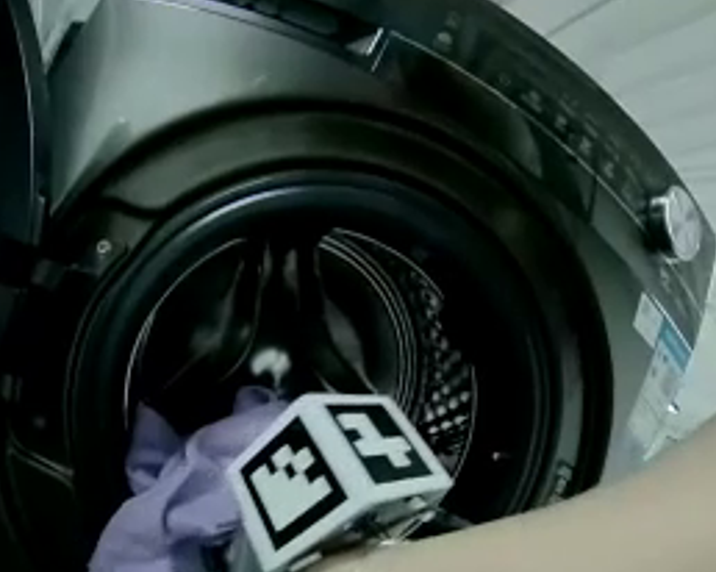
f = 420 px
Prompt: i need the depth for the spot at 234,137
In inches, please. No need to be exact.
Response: The range from the camera to the spot at 234,137 is 11 in.

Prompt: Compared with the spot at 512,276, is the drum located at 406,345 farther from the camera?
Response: Yes

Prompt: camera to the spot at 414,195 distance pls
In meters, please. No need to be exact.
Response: The estimated depth of the spot at 414,195 from the camera is 0.32 m.

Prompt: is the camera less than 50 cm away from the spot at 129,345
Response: Yes

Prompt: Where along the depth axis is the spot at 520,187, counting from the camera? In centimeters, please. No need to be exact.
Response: The spot at 520,187 is at a depth of 33 cm.

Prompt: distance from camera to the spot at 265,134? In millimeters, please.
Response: The range from the camera to the spot at 265,134 is 284 mm.

